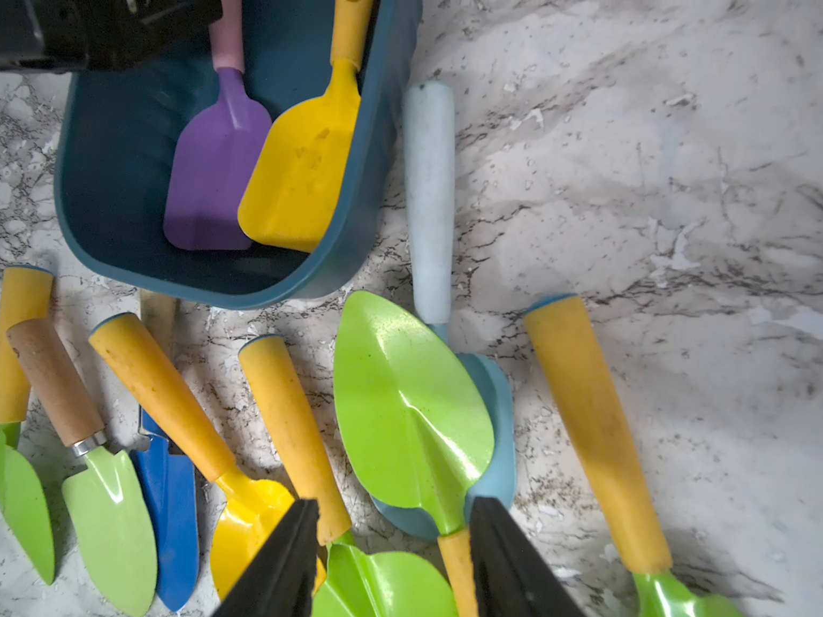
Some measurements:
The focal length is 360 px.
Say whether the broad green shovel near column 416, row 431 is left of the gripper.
no
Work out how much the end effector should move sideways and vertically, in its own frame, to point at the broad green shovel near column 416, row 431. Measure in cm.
1.4 cm to the right; 3.6 cm down
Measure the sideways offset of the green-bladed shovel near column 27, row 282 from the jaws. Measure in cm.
25.3 cm to the left
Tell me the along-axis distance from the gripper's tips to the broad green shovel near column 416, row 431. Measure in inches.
2.8 in
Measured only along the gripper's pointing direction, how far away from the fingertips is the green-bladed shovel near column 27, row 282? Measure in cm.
17.1 cm
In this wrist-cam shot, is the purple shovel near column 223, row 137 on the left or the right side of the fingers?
left
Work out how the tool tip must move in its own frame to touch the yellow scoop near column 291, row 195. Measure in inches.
2.1 in to the left; 2.2 in up; 5.6 in forward
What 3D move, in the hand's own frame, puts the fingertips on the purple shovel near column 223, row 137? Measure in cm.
10.2 cm to the left; 8.2 cm up; 18.3 cm forward
